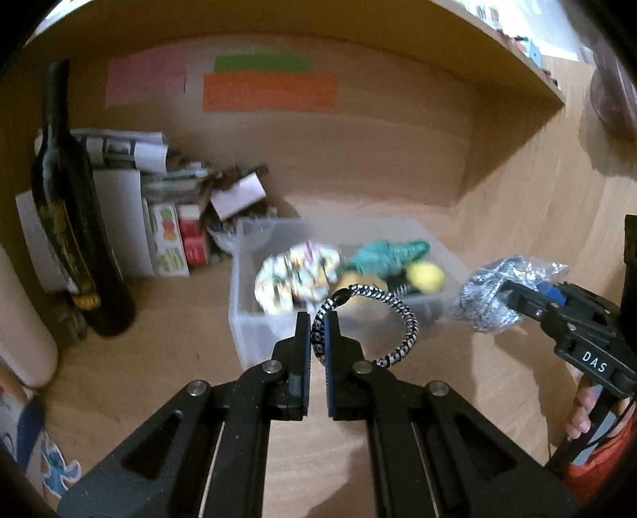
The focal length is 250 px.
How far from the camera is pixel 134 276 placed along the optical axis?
27.2 centimetres

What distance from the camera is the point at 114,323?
0.633 feet

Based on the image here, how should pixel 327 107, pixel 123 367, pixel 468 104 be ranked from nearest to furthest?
pixel 123 367 < pixel 327 107 < pixel 468 104

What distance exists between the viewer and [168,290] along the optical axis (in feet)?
0.904

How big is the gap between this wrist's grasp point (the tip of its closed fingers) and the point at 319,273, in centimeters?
6.3

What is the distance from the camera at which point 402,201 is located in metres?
0.463

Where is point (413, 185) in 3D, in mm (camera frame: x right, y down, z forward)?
(192, -145, 449)

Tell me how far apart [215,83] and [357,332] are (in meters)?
0.373

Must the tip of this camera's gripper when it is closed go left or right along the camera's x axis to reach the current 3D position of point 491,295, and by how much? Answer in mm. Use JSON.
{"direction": "right", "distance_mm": 120}

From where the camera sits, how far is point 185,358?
0.202 m

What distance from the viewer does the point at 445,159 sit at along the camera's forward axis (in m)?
0.429

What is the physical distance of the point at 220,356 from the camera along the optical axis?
0.696 feet

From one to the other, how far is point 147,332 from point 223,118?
307 millimetres

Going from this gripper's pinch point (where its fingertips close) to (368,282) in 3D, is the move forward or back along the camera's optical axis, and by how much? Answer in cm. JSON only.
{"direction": "forward", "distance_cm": 8.0}

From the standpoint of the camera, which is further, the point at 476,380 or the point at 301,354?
the point at 476,380

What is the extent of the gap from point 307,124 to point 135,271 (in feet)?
1.091

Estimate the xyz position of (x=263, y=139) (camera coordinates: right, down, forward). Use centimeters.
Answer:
(-8.3, -18.1, 33.8)

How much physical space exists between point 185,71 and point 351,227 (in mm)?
343

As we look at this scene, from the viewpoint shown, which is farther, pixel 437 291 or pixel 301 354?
pixel 437 291

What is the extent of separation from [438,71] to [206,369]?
0.570m

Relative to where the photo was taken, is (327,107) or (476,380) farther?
(327,107)

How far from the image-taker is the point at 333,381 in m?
0.074

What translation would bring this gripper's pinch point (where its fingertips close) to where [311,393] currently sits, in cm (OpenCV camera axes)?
(-0.6, 8.5, 6.2)

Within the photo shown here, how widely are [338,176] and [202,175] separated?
0.763ft

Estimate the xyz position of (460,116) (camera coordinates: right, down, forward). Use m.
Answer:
(0.290, -0.289, 0.376)

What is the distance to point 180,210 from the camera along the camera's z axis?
0.854 feet

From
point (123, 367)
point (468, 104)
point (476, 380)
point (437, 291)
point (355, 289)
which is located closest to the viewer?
point (355, 289)
